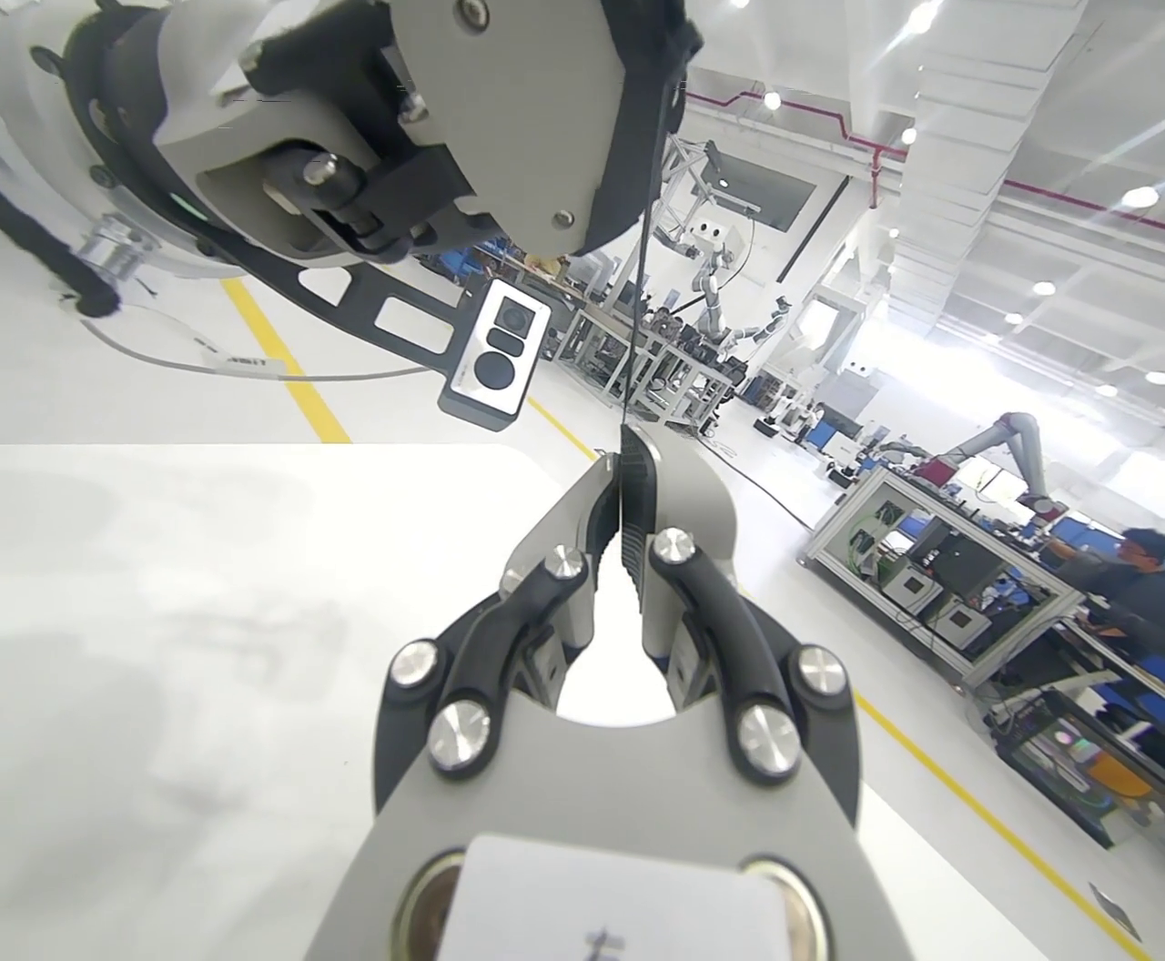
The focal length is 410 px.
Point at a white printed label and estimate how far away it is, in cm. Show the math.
Location: (528, 899)
Edges: (454, 898), (782, 898)
Apparent span = 782 - 454 = 328 px
Actual span ≈ 3.4 cm
Depth = focal length × actual span / apparent span = 410 × 3.4 / 328 = 4.2 cm
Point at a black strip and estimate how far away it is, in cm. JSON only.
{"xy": [843, 185], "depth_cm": 580.3}
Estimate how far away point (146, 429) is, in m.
1.151
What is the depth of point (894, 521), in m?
2.865
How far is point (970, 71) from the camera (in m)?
3.209
